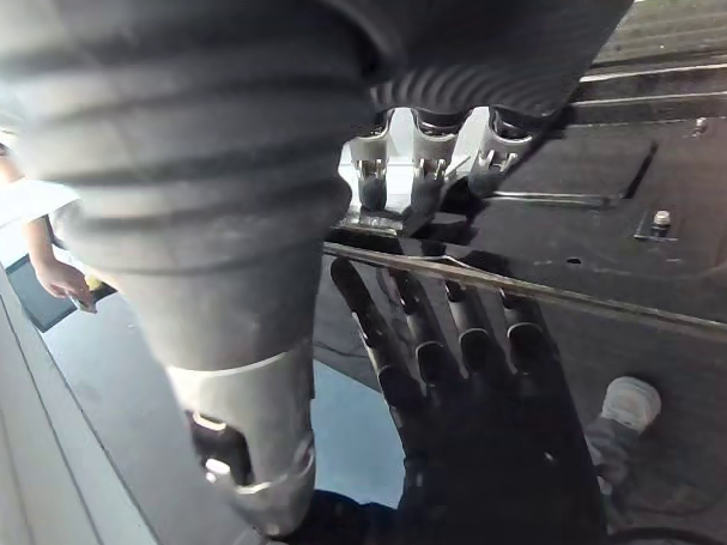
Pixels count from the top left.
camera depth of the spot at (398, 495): 0.102 m
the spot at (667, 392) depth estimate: 0.103 m
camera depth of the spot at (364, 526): 0.068 m
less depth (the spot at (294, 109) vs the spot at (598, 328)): The spot at (294, 109)
